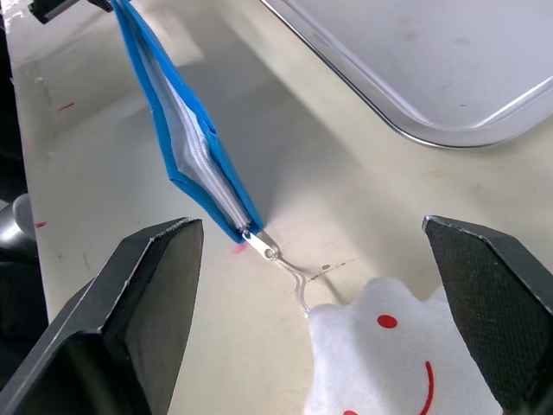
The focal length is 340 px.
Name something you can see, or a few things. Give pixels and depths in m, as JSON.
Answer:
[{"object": "soft white felt-like charm", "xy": [393, 361], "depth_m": 0.125}]

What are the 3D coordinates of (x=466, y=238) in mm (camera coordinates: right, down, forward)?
(45, 8, 80)

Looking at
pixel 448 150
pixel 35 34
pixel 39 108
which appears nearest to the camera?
pixel 448 150

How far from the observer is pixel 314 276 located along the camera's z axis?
17.6cm

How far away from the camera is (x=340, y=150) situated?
0.20m

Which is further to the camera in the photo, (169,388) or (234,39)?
(234,39)

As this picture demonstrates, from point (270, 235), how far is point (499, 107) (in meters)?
0.15

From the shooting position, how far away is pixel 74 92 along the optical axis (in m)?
0.29

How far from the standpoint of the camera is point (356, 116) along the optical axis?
0.693 ft

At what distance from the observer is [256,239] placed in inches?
7.52

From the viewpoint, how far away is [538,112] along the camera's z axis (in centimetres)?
18.2

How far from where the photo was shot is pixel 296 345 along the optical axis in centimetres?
16.2

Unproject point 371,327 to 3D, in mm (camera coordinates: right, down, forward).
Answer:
(39, 50, 139)

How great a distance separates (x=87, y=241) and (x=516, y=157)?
254 millimetres

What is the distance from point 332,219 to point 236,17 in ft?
0.65

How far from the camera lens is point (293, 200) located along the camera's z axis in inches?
7.73

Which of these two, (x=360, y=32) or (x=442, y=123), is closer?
(x=442, y=123)

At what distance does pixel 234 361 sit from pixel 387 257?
92 millimetres
